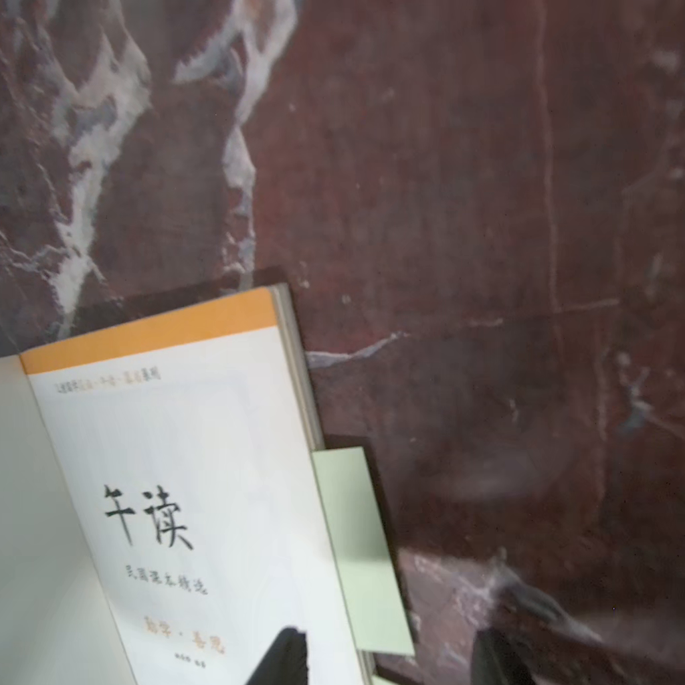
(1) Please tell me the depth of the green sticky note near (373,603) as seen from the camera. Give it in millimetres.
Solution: I'd say 115 mm.
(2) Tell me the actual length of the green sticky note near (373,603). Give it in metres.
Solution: Roughly 0.053 m.
